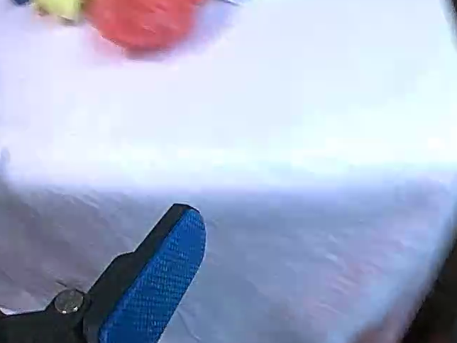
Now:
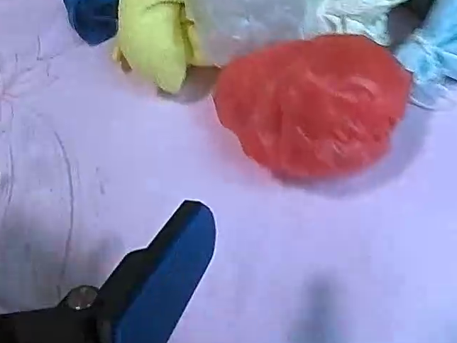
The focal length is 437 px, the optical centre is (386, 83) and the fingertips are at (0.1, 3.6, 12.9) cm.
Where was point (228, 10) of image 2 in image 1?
out of view
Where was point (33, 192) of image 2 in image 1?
out of view
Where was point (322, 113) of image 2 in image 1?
out of view
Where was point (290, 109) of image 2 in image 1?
out of view
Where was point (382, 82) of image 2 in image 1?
out of view
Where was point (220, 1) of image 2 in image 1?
out of view
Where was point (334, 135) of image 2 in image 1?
[150, 10]
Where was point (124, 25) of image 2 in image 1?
out of view
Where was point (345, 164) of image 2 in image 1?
[164, 33]
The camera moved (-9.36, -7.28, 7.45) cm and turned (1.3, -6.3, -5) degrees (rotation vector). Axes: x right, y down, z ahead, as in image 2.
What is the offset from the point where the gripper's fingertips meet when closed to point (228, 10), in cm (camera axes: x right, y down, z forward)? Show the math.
Match in image 1: out of view, so can't triangulate
Depth by eye ≈ 20.6 cm
Right of the camera ≈ -7.9 cm
Down from the camera ≈ -3.6 cm
From the fingertips = (right, down, depth) − fingertips = (-7.9, -3.6, 20.6) − (0.1, 3.6, 12.9) = (-8.0, -7.2, 7.7) cm
Would closing now pinch that exact spot? no
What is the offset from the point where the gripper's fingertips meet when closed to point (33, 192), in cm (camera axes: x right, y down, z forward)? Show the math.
Match in image 1: out of view, so can't triangulate
Depth by eye ≈ 19.1 cm
Right of the camera ≈ -21.1 cm
Down from the camera ≈ 6.5 cm
From the fingertips = (right, down, depth) − fingertips = (-21.1, 6.5, 19.1) − (0.1, 3.6, 12.9) = (-21.2, 2.9, 6.2) cm
Would closing now pinch that exact spot? no
